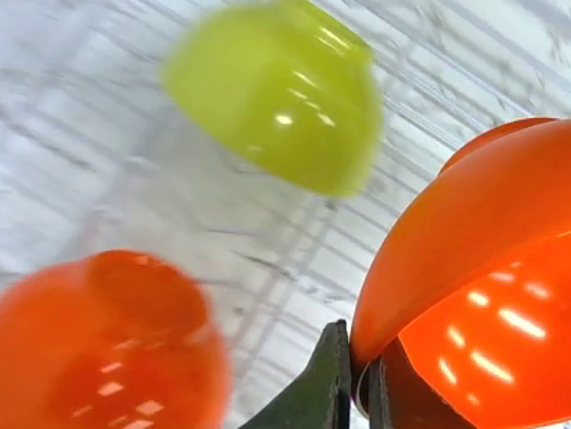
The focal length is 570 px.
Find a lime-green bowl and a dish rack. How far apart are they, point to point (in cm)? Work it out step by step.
Lime-green bowl: at (272, 75), depth ≈ 23.0 cm
Dish rack: at (49, 150), depth ≈ 31.1 cm
Difference in the image plane ≈ 13.9 cm
Depth difference = 31.1 − 23.0 = 8.1 cm
Straight-line distance = √(difference in the image plane² + depth difference²) = √(13.9² + 8.1²) = 16.1 cm
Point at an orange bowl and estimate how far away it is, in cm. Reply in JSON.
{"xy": [104, 344], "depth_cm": 20.1}
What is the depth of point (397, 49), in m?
0.376
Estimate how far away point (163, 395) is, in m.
0.210
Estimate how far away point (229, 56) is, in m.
0.230
